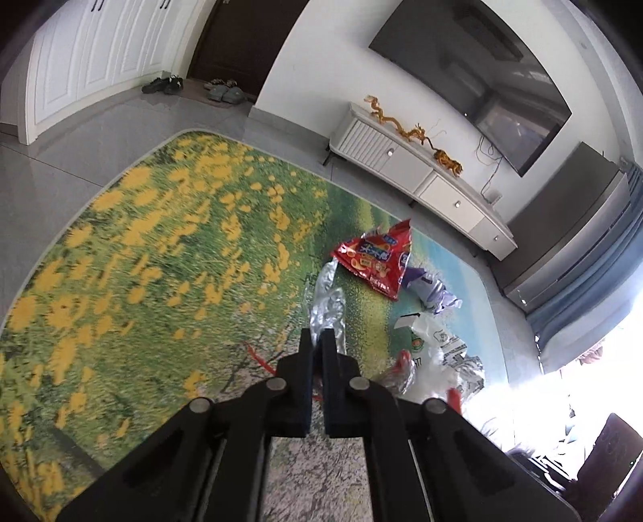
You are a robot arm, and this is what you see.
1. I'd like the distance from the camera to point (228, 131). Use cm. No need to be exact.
About 123 cm from the camera.
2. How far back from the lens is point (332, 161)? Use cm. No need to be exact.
I'd say 154 cm.
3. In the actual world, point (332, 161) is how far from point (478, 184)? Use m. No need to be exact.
About 1.23 m.
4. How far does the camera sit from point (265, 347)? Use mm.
Close to 162 mm.
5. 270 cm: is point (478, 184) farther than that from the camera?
nope
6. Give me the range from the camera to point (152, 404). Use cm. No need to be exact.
Depth: 10 cm.
